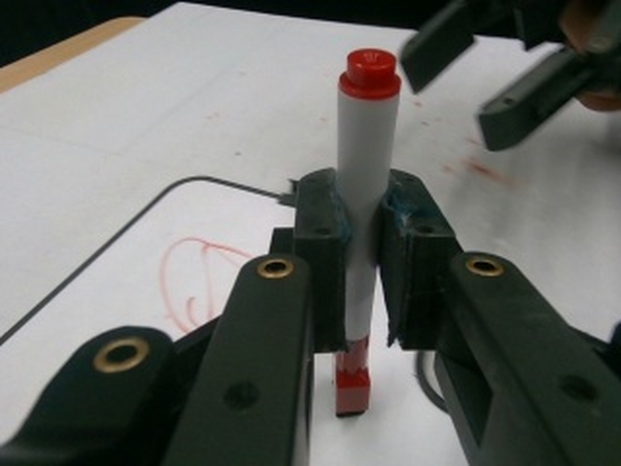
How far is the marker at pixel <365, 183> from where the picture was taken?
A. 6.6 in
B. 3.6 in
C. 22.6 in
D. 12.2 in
B
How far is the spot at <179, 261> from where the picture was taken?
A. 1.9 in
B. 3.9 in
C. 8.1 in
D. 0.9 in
C
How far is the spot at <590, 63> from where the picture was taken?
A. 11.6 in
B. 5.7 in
B
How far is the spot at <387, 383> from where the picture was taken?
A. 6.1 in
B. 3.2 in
A
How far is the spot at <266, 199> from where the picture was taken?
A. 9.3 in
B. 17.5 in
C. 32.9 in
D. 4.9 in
A
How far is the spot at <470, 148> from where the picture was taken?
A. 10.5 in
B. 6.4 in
A
